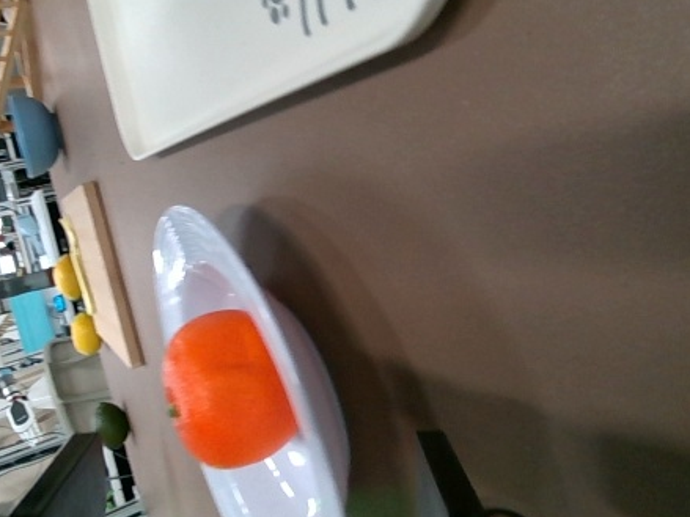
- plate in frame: yes
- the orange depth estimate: 10.4 in
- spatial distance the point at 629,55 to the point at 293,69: 5.2 in
